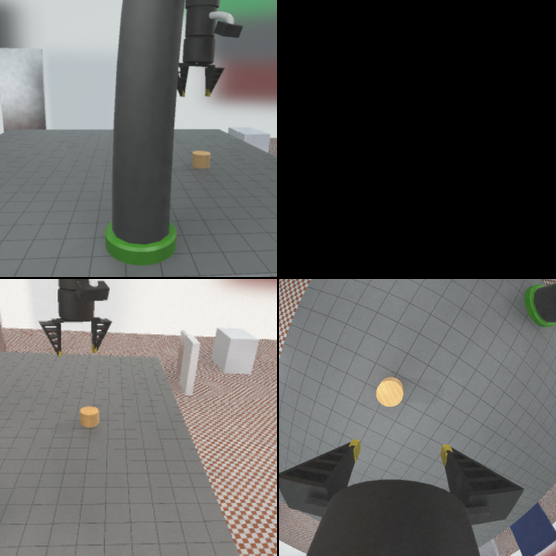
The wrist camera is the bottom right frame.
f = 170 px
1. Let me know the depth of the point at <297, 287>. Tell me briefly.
The camera is separated from the point at <297, 287> by 78.7 centimeters.
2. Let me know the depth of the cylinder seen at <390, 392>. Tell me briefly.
The camera is separated from the cylinder seen at <390, 392> by 25.9 centimeters.
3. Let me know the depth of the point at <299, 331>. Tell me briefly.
The camera is separated from the point at <299, 331> by 23.0 centimeters.
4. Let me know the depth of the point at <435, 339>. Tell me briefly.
The camera is separated from the point at <435, 339> by 26.2 centimeters.
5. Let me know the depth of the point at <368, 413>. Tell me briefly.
The camera is separated from the point at <368, 413> by 30.4 centimeters.
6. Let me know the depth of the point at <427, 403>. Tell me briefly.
The camera is separated from the point at <427, 403> by 30.5 centimeters.
